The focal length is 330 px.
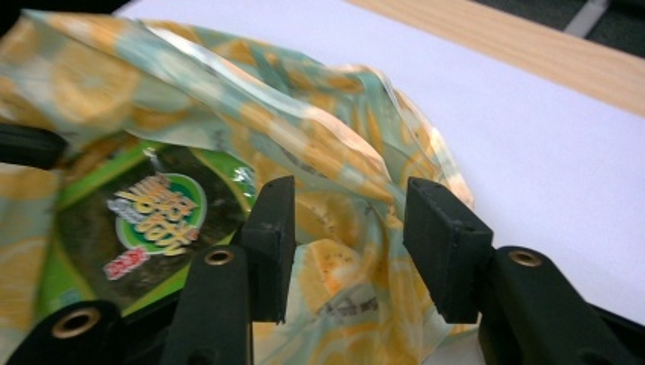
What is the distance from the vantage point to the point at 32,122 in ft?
0.631

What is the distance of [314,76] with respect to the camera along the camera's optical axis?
0.710ft

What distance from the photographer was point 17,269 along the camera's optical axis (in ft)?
0.575

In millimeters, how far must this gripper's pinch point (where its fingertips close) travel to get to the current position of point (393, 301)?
56

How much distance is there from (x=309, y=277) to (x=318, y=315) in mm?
17

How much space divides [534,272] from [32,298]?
22.4cm

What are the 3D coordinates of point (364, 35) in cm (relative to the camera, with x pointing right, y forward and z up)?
(3.7, 28.8, 12.8)

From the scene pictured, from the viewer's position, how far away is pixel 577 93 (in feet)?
0.785

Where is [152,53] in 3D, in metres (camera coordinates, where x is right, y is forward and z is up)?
(-0.088, 0.172, 0.067)

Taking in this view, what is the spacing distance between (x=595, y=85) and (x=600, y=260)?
160 mm

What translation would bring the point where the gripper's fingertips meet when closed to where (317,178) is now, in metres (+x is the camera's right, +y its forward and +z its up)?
(-0.011, 0.057, 0.008)

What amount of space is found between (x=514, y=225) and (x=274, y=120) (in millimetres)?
151

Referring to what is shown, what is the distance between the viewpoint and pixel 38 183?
19.8cm

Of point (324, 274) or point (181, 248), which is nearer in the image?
point (324, 274)

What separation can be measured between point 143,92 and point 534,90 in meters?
0.265

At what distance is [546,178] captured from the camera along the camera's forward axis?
20.7 centimetres

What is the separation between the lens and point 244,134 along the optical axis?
0.190 metres

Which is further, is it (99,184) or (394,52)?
(394,52)

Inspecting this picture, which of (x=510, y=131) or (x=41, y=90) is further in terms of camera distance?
(x=510, y=131)

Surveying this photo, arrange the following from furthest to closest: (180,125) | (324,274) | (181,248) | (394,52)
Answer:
(394,52) → (180,125) → (181,248) → (324,274)

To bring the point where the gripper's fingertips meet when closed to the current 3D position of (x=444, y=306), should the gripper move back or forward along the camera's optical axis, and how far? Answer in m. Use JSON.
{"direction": "back", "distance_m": 0.036}

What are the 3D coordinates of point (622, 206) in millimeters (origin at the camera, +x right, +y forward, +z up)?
(178, 194, -14)

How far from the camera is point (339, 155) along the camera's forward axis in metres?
0.158

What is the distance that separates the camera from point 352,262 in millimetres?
156

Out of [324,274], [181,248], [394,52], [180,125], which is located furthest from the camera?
[394,52]

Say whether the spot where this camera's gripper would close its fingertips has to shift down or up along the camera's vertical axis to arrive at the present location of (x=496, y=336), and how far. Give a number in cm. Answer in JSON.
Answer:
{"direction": "down", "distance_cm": 2.5}

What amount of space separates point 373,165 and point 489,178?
0.095m
